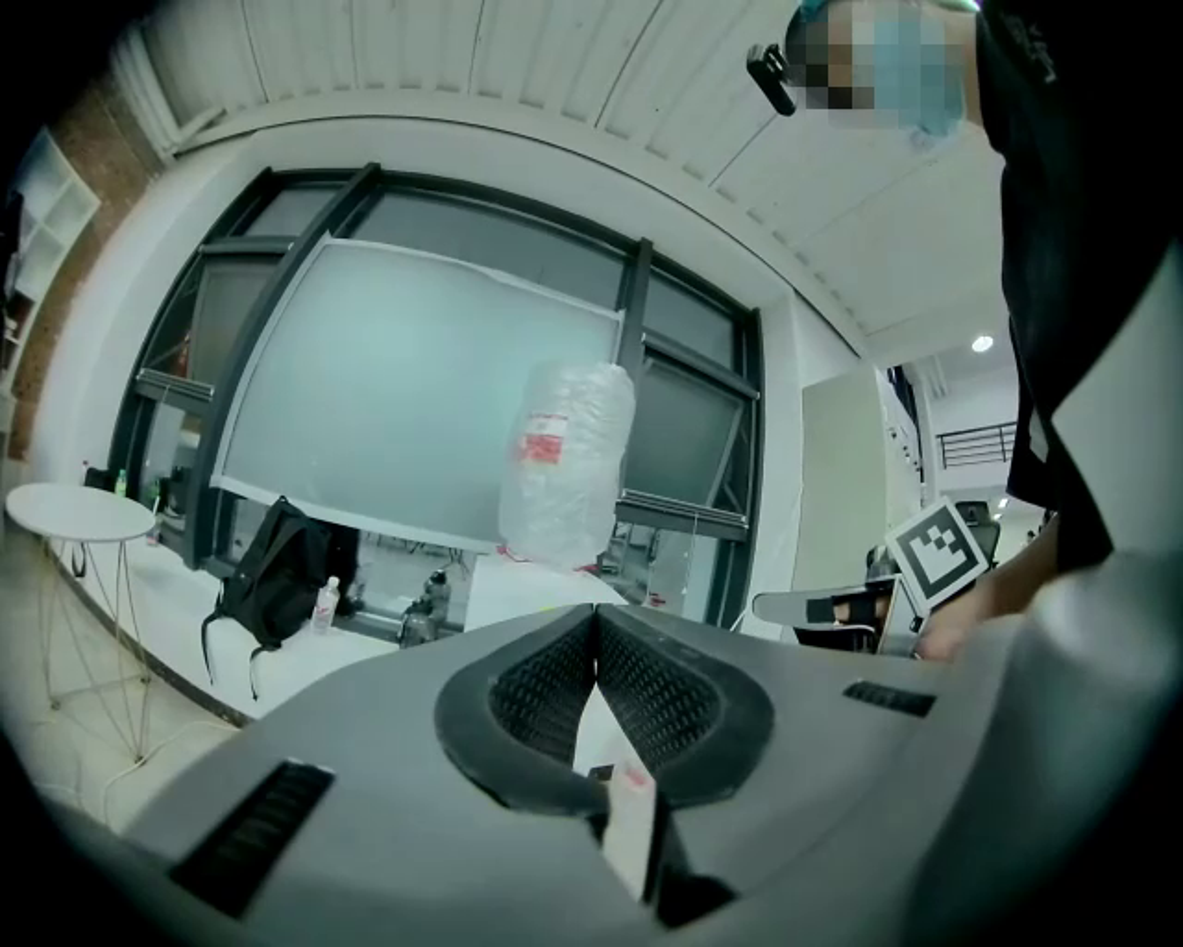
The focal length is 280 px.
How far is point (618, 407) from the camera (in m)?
0.64
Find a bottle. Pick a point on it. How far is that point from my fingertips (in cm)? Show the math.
Where the fingertips would meet: pixel (612, 599), depth ≈ 11.0 cm
Bottle: pixel (566, 463), depth ≈ 56.9 cm
Ahead = object depth - fingertip depth = 56.9 - 11.0 = 45.9 cm
Right of the fingertips ≈ -6.4 cm
Down from the fingertips ≈ -7.1 cm
Total distance = √(ahead² + right² + down²) = √(45.9² + (-6.4)² + (-7.1)²) = 46.9 cm
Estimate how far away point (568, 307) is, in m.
1.35
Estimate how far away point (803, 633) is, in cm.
19.6
